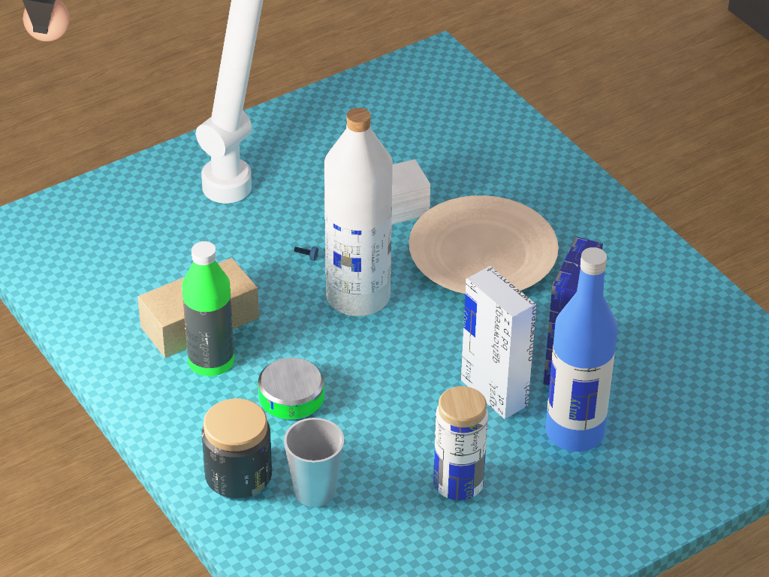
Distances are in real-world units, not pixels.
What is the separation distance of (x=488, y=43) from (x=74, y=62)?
85.9 centimetres

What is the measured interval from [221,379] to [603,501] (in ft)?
1.73

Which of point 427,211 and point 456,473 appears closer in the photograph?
point 456,473

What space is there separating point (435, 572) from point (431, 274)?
50.3 centimetres

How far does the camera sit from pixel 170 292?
107.62 inches

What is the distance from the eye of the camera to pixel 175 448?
102.78 inches

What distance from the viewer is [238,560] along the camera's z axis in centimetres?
248.2

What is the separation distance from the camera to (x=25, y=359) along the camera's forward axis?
3.63m

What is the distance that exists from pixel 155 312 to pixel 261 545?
0.38 m

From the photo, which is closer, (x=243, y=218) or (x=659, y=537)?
(x=659, y=537)

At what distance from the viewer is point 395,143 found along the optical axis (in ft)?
10.02

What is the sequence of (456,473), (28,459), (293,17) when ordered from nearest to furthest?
(456,473), (28,459), (293,17)

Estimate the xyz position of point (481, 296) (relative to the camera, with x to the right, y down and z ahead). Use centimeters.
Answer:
(12.0, 1.0, 256.6)

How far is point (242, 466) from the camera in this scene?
2.51m

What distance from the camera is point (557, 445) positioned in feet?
8.59

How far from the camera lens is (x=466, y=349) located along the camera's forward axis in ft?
8.71

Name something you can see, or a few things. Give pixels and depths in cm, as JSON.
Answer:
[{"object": "plate", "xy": [483, 242], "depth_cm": 289.3}, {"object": "bolt", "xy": [307, 252], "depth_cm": 286.2}]

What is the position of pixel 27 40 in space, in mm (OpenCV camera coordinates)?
(-745, -516, 4309)
